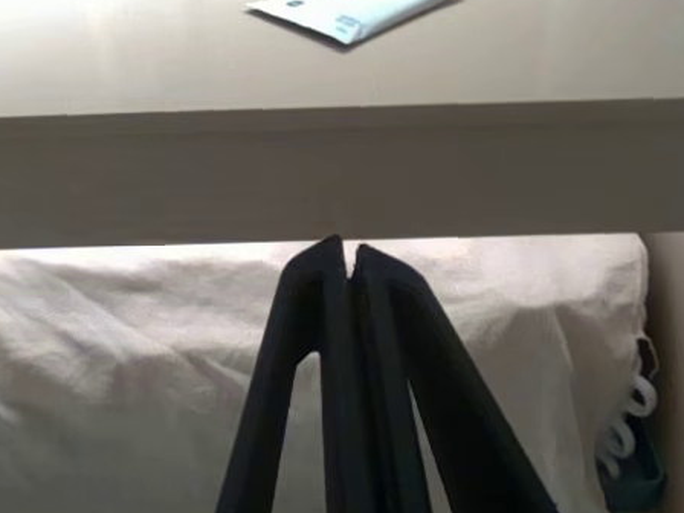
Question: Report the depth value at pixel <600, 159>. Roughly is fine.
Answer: 64 cm

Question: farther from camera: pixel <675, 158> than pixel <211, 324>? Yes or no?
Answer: No

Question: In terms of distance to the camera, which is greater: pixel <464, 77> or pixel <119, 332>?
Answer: Pixel <119, 332>

